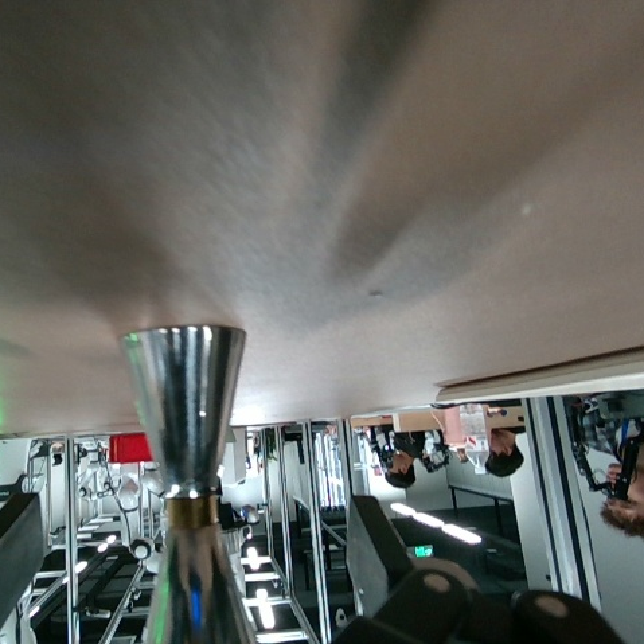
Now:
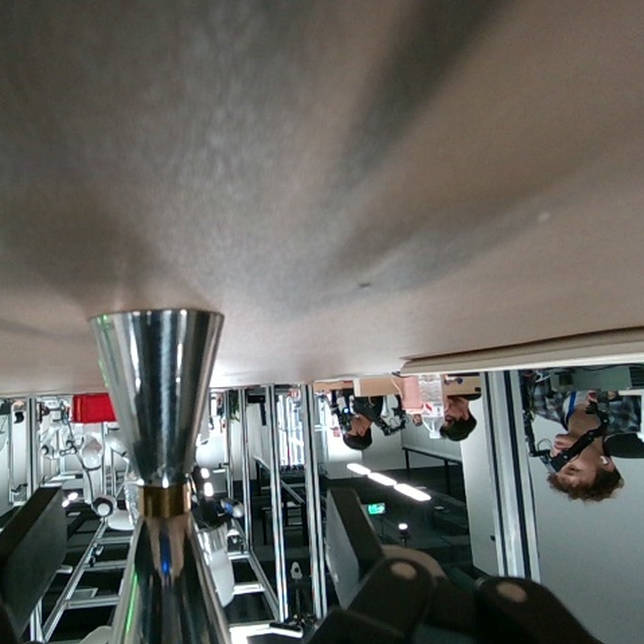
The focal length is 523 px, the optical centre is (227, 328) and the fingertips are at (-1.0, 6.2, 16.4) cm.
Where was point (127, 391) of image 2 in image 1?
[155, 407]
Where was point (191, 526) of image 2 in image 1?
[219, 539]
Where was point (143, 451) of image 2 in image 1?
[170, 462]
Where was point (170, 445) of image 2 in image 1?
[196, 456]
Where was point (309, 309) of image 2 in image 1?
[328, 324]
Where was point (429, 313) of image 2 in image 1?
[449, 328]
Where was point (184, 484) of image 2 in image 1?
[211, 496]
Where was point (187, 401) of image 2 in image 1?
[212, 413]
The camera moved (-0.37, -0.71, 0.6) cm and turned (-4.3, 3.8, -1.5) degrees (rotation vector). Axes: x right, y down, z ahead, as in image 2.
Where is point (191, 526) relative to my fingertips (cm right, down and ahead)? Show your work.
Same point in image 1: (219, 539)
Lens distortion: small
With the camera's turn undone = (219, 539) rotated by (4.3, -3.8, 1.5) degrees = (180, 495)
Shift in y = 495 - 526 = -31 px
Pixels from centre = 495 - 328 = 167 px
Depth = (focal length × move down - pixels from centre × move ahead) / shift = (523 × (-0.71) - 167 × 0.6) / (-31) = (-371.33 - 100.2) / (-31) = -471.53 / (-31) = 15.2 cm
Right of the camera = (x - centre x) × depth / focal length = (191 - 227) × 15.2 / 523 = -1.0 cm
Down from the camera = (y - centre y) × depth / focal length = (526 - 328) × 15.2 / 523 = 5.8 cm
From the fingertips = (right, down, depth) - fingertips = (-1.0, 5.8, 15.2) - (-1.0, 6.2, 16.4) = (0.0, -0.4, -1.2) cm
Between the fingers? yes
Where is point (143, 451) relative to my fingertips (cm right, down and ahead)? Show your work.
Same point in image 1: (170, 462)
Lens distortion: small
With the camera's turn undone = (170, 462) rotated by (4.3, -3.8, 1.5) degrees = (133, 420)
Shift in y = 420 - 451 = -31 px
Pixels from centre = 420 - 328 = 92 px
Depth = (focal length × move down - pixels from centre × move ahead) / shift = (523 × (-0.71) - 92 × 0.6) / (-31) = (-371.33 - 55.2) / (-31) = -426.53 / (-31) = 13.8 cm
Right of the camera = (x - centre x) × depth / focal length = (143 - 227) × 13.8 / 523 = -2.2 cm
Down from the camera = (y - centre y) × depth / focal length = (451 - 328) × 13.8 / 523 = 3.2 cm
From the fingertips = (right, down, depth) - fingertips = (-2.2, 3.2, 13.8) - (-1.0, 6.2, 16.4) = (-1.2, -3.0, -2.6) cm
Between the fingers? no
